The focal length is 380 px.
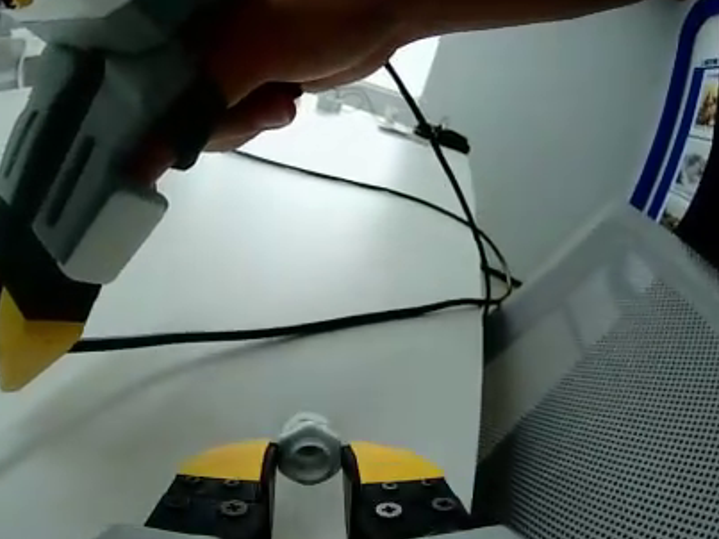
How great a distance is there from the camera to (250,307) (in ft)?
0.788

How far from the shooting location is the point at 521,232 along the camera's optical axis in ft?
7.742

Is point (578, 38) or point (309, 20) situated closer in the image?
point (309, 20)

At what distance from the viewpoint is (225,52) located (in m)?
0.082

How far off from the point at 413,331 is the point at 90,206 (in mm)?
243

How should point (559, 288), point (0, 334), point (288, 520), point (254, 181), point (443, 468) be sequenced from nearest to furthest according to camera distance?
point (0, 334)
point (288, 520)
point (443, 468)
point (559, 288)
point (254, 181)

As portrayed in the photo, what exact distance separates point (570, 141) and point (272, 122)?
2.407m

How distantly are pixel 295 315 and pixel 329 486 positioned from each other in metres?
0.125

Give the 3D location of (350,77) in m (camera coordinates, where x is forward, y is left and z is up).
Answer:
(0.138, 0.002, 0.077)

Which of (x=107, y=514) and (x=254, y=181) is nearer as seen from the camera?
(x=107, y=514)

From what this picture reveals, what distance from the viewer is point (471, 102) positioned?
2109mm

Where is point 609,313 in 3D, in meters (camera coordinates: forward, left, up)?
(0.257, -0.204, -0.034)

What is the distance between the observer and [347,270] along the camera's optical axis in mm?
327

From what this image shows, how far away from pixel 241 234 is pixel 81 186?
9.82 inches

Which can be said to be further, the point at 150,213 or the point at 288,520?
the point at 288,520

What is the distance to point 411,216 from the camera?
522mm

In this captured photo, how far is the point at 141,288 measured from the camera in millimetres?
215

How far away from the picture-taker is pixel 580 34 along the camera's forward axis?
1.674m

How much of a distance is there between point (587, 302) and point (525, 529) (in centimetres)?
19.9

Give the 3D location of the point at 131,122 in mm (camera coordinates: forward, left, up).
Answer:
(72, 52, 35)

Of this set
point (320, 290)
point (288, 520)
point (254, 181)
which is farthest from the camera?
point (254, 181)

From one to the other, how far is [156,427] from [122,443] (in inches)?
0.72

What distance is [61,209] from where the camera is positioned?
0.074m
